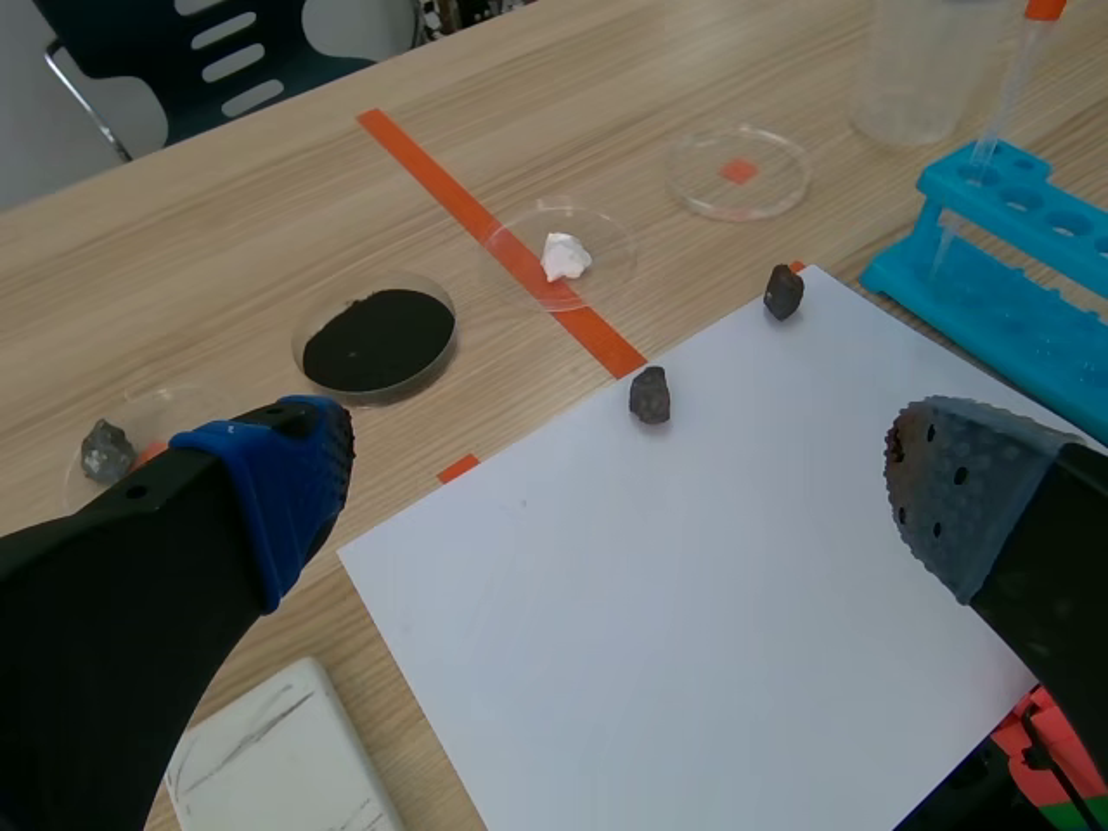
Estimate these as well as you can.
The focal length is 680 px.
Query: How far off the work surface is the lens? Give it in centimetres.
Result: 26.6
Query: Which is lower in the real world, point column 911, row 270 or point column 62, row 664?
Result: point column 911, row 270
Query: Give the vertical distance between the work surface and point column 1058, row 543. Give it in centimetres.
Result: 19.2
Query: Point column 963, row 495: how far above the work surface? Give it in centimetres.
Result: 18.3
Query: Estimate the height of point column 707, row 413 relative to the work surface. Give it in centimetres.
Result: 0.0
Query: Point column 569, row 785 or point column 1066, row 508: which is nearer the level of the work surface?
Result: point column 569, row 785
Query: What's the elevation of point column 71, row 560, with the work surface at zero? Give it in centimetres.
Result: 21.2
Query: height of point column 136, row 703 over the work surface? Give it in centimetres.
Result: 19.5
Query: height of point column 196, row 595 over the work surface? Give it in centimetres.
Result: 19.2
